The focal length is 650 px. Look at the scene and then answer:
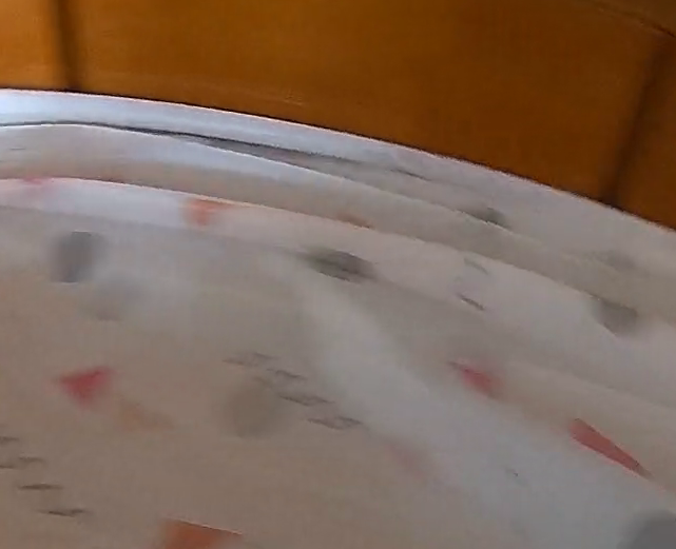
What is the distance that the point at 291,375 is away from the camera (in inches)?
11.34

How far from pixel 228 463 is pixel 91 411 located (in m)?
0.068

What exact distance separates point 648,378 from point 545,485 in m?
0.092

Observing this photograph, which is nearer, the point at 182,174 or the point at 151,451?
the point at 151,451

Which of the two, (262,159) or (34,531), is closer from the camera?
(34,531)

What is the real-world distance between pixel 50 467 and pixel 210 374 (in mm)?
83

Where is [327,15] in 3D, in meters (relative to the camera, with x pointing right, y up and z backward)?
(-0.008, 0.162, -0.379)

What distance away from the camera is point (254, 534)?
0.739 ft

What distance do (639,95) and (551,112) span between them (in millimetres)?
55

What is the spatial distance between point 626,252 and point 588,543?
215 millimetres

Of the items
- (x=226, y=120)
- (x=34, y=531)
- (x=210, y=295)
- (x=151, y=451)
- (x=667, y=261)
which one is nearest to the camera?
(x=34, y=531)

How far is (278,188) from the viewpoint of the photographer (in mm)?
384

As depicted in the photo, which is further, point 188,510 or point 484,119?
point 484,119

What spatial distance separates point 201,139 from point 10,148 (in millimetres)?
142

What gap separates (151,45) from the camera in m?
0.422

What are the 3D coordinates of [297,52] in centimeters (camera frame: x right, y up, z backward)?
(-2.6, 14.4, -39.9)

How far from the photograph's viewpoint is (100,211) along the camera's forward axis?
1.106 feet

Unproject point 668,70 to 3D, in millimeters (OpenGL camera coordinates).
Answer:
(184, 130, -331)

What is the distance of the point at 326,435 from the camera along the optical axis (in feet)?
0.867

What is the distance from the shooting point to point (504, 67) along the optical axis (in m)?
0.366

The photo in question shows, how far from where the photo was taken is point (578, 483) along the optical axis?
8.72 inches

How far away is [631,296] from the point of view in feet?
1.148

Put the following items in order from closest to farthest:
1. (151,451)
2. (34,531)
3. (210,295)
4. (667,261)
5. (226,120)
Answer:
(34,531) < (151,451) < (210,295) < (667,261) < (226,120)
